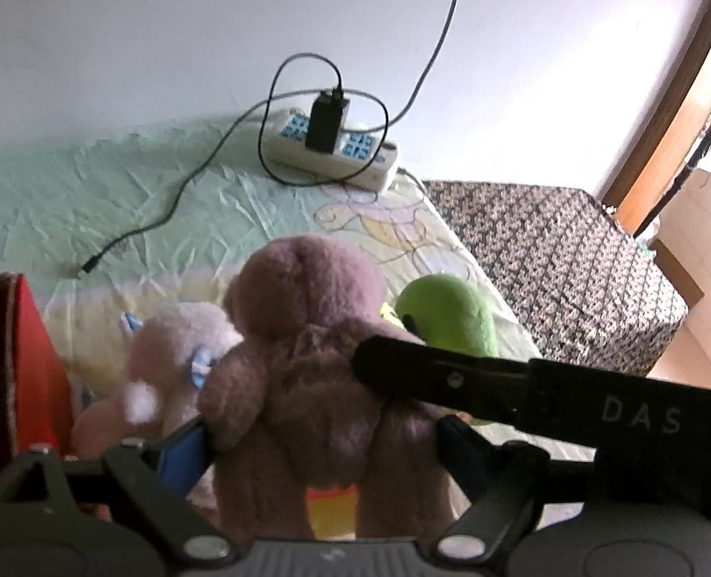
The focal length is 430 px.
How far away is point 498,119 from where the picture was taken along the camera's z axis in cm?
80.1

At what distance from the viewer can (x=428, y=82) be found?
67.5cm

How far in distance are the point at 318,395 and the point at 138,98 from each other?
0.54 meters

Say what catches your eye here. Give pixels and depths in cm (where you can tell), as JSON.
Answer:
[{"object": "pale green cartoon sheet", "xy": [89, 208], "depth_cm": 39.6}, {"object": "trailing cable", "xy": [165, 220]}, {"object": "white power strip", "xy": [357, 156], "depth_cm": 52.2}, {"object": "blue bow", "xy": [201, 368]}, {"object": "mauve-pink teddy bear", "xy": [316, 348], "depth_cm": 13.1}, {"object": "dark patterned cover", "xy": [555, 266], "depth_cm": 78.3}]

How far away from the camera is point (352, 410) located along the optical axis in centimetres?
11.8

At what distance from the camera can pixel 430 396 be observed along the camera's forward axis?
113 millimetres

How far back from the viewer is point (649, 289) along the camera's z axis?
856 millimetres

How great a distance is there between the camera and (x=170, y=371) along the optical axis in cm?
20.3

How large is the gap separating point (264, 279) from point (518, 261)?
69.8cm

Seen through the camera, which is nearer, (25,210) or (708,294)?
(25,210)

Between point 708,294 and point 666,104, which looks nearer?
point 666,104

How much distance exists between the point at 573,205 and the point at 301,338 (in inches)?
42.56

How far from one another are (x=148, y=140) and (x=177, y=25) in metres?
0.16

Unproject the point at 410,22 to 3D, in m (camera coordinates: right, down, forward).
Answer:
(0.086, -0.408, 0.573)

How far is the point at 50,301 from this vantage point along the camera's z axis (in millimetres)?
309

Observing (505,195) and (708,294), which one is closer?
(505,195)

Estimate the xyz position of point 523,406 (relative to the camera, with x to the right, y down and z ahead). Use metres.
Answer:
(0.040, 0.027, 0.094)

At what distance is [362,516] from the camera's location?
0.11 m
